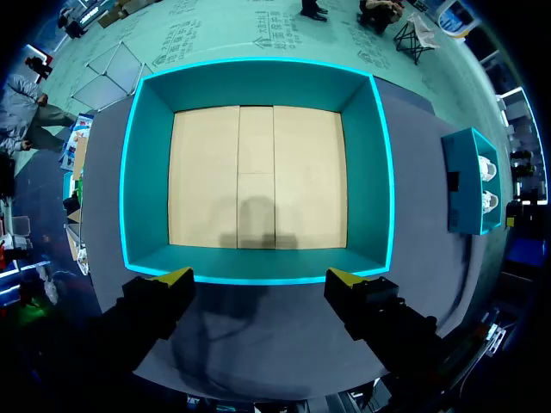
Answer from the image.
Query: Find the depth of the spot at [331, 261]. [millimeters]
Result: approximately 255 millimeters
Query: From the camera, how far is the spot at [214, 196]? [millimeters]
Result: approximately 327 millimeters
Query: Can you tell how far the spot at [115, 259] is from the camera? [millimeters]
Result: approximately 323 millimeters
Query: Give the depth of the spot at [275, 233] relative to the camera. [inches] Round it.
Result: approximately 13 inches
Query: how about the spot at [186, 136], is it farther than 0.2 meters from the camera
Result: yes
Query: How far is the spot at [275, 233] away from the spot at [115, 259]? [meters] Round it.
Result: approximately 0.40 meters
